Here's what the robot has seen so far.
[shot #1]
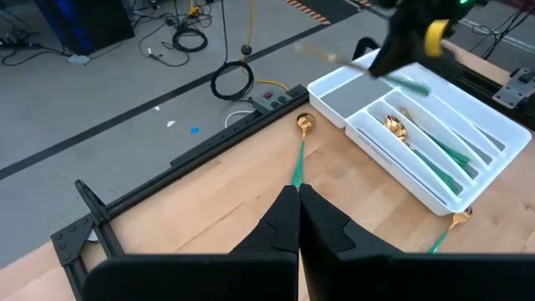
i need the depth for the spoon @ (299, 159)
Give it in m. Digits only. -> 0.552
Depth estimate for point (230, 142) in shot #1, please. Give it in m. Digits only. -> 0.554
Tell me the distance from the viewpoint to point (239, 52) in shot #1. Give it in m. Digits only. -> 2.136
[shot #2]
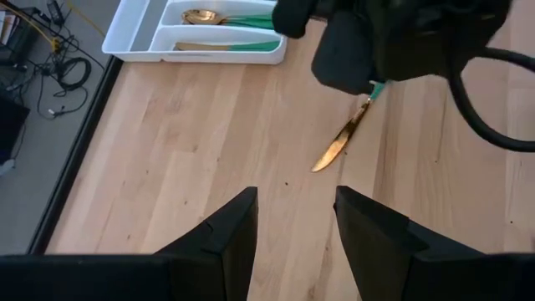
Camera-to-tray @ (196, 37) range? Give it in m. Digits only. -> 0.500
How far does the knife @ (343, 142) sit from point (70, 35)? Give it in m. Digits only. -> 2.705
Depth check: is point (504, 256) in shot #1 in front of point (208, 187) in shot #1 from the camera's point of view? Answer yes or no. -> yes
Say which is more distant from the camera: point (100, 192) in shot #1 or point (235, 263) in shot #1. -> point (100, 192) in shot #1
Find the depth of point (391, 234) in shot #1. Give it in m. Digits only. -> 0.471
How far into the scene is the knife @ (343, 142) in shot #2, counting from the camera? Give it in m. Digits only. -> 0.380
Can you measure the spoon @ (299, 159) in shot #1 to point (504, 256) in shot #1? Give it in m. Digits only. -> 0.518
